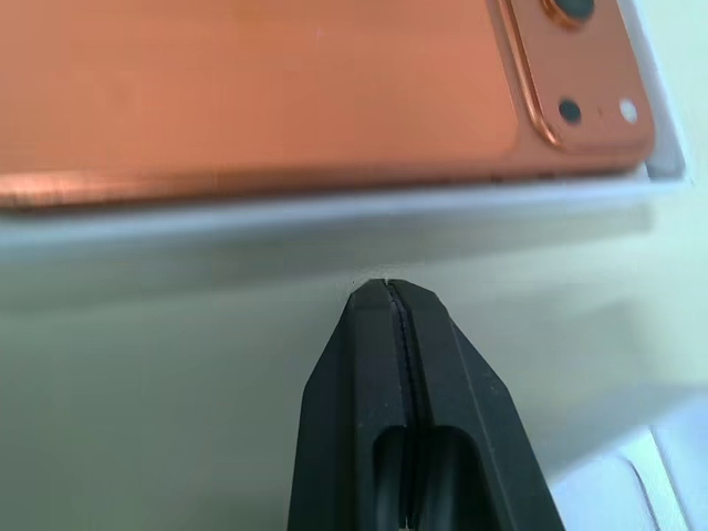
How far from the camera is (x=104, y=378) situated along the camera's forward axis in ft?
0.274

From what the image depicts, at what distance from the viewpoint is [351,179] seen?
8.8cm

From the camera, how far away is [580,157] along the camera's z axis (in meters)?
0.110

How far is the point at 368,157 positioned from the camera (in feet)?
0.289

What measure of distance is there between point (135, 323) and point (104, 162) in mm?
32

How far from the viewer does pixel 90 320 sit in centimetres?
8.5

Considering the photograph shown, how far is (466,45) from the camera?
0.105m

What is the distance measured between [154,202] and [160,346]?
2.9cm

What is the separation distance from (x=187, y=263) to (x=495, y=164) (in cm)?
7.2

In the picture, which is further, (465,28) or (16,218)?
(465,28)

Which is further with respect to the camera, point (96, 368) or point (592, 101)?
point (592, 101)

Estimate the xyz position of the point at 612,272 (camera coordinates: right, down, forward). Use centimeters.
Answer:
(7.9, 0.2, 12.9)

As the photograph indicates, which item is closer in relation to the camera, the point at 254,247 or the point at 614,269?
the point at 254,247

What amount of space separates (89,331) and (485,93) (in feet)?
0.332

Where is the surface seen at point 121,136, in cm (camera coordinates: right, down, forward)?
(-4.0, -2.3, 7.6)

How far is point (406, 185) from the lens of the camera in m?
0.095

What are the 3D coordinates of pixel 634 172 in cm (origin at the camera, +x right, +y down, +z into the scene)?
(8.4, -2.7, 12.7)

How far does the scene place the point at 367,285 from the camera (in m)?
0.089

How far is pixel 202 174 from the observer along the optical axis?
7.9 centimetres

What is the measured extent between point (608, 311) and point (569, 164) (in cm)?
4.6

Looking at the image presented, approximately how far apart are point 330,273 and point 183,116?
0.043 meters
